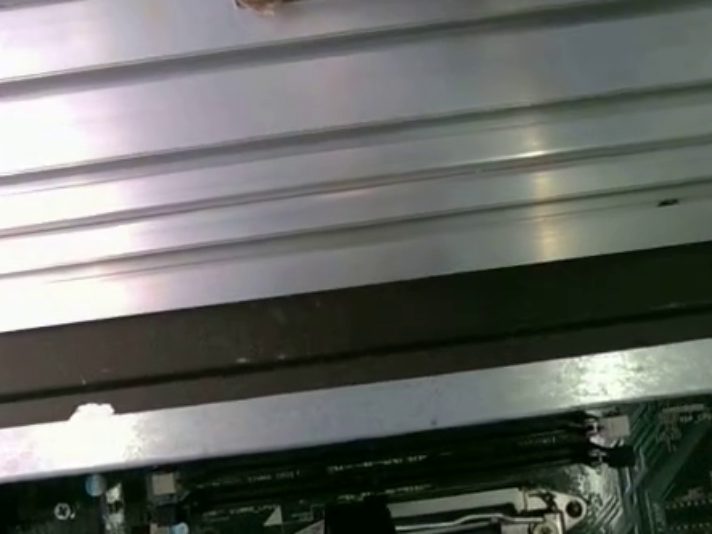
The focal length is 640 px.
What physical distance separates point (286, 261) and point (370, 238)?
1.38 inches

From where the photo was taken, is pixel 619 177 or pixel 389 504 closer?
pixel 389 504

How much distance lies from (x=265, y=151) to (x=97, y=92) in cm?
7.3

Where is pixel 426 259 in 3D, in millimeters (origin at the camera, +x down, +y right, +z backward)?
(-3, 28, -260)

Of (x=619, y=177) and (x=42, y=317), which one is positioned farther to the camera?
(x=619, y=177)

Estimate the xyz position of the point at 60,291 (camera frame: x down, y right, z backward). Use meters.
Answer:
(0.010, -0.120, -0.251)

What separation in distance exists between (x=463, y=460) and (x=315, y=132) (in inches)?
5.48

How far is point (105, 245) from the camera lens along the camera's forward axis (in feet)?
0.836

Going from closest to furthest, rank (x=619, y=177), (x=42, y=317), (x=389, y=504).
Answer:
(x=389, y=504) < (x=42, y=317) < (x=619, y=177)

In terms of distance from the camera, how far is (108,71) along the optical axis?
0.257 meters

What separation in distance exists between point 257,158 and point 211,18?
61mm

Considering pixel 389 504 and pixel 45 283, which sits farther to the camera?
pixel 45 283

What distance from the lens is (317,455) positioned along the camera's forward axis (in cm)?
21.9

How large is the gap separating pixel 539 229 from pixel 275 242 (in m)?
0.107

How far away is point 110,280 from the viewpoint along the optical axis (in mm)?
253

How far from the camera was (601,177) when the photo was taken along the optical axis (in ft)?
0.882

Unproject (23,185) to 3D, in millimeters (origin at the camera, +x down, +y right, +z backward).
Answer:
(-33, -136, -254)

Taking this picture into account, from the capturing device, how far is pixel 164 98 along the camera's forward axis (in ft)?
0.846

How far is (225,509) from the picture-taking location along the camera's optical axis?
216mm

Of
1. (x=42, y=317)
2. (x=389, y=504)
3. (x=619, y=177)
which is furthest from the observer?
(x=619, y=177)

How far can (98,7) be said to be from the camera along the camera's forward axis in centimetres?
26.0

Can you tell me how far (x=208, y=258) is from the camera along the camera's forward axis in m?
0.257

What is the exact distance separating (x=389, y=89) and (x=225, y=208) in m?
0.083
